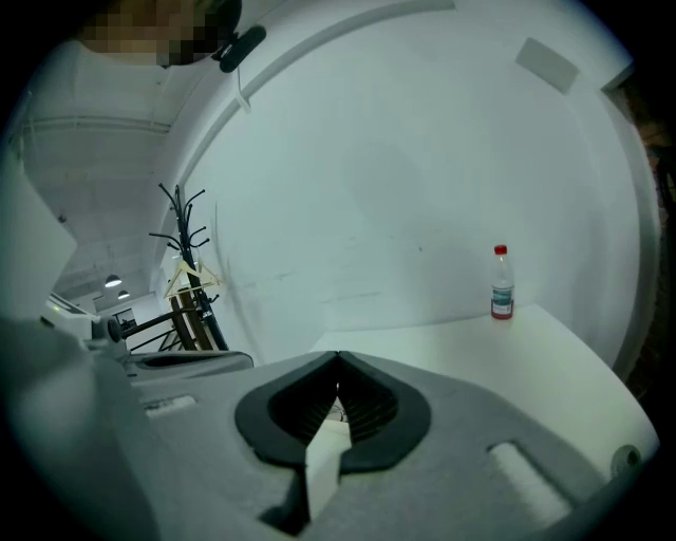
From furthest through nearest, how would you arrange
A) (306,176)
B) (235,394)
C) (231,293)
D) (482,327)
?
(231,293), (306,176), (482,327), (235,394)

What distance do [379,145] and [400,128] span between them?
0.301ft

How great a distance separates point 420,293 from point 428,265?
3.67 inches

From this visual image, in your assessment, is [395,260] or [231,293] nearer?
[395,260]

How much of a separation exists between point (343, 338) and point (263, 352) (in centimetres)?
70.0

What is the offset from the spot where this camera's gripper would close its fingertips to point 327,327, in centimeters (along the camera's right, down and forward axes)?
(-3.6, 20.1, 56.1)

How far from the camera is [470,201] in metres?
0.369

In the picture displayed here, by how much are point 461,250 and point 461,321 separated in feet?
0.754

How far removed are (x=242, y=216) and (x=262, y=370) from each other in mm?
918

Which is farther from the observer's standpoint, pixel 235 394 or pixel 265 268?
pixel 265 268

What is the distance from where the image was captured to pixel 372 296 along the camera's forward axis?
0.558 meters

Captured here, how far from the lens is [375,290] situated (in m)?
0.549

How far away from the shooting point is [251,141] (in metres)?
0.655

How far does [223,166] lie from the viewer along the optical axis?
79.2 centimetres

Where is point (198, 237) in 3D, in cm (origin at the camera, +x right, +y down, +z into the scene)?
(-118.9, -26.6, 109.0)

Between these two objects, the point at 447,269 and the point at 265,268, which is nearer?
the point at 447,269

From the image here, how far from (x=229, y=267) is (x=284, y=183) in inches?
26.16

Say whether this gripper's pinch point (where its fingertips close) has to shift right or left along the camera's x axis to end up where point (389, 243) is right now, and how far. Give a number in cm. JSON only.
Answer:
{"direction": "right", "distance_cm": 17.3}

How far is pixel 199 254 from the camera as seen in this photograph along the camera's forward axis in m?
1.124

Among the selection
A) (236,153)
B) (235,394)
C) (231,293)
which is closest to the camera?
(235,394)

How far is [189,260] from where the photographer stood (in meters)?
0.694

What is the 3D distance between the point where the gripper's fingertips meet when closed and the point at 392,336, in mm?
472

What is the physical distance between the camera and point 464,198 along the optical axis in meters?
0.375

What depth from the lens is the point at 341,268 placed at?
0.589 meters

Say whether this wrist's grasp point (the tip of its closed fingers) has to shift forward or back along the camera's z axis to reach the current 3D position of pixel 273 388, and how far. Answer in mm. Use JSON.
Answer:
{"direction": "back", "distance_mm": 49}

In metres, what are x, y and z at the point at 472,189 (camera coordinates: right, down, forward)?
(0.395, -0.232, 0.358)

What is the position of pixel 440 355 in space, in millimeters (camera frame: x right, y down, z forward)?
(268, 227, 344)
